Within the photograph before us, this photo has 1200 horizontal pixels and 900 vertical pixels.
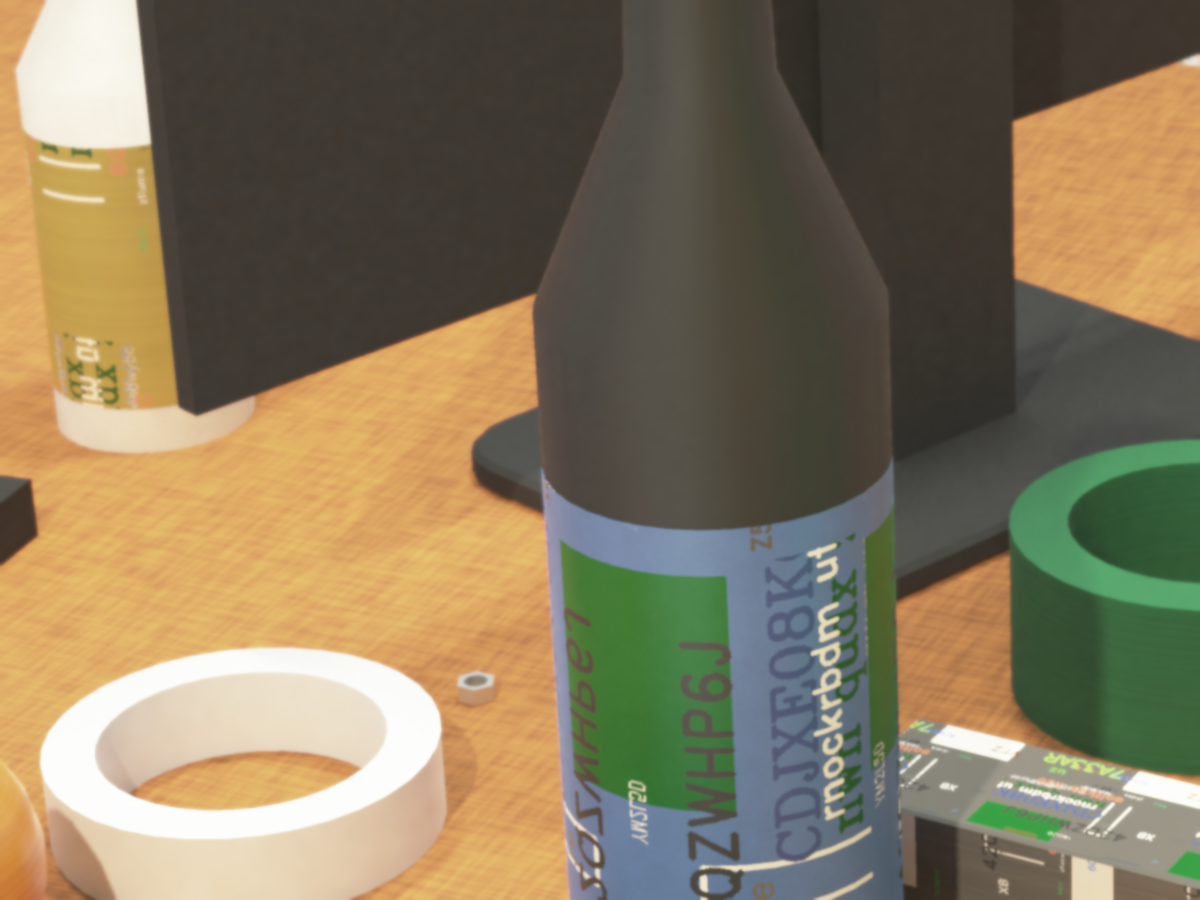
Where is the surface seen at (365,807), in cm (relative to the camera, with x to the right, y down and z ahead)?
(-5.8, 8.9, 97.1)

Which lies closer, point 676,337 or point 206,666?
point 676,337

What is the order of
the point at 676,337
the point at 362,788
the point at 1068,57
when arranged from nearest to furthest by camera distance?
the point at 676,337
the point at 362,788
the point at 1068,57

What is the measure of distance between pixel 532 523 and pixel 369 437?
88mm

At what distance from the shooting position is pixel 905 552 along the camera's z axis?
1.120 m

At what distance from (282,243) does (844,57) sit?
7.67 inches

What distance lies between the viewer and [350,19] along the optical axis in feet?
3.370

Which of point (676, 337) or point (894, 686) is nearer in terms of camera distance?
point (676, 337)

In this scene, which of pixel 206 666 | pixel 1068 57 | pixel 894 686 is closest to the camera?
pixel 894 686

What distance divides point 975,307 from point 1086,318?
102 mm

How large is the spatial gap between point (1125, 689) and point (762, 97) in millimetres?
268

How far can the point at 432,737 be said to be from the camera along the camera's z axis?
100.2 cm

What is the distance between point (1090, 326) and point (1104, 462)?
0.641ft

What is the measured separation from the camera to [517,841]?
0.999 meters

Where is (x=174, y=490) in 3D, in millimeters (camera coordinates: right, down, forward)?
(-132, 13, 1211)

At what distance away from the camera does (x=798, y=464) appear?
80.9 centimetres

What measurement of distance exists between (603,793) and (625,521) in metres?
0.069

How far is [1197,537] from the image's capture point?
3.555 ft

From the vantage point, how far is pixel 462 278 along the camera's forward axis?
107.8cm

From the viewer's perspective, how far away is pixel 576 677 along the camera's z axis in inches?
33.30

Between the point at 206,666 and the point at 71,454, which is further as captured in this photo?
the point at 71,454

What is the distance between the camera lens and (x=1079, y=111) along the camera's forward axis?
1.489 meters

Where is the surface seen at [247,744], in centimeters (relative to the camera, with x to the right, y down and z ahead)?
(-9.5, 7.9, 105.0)
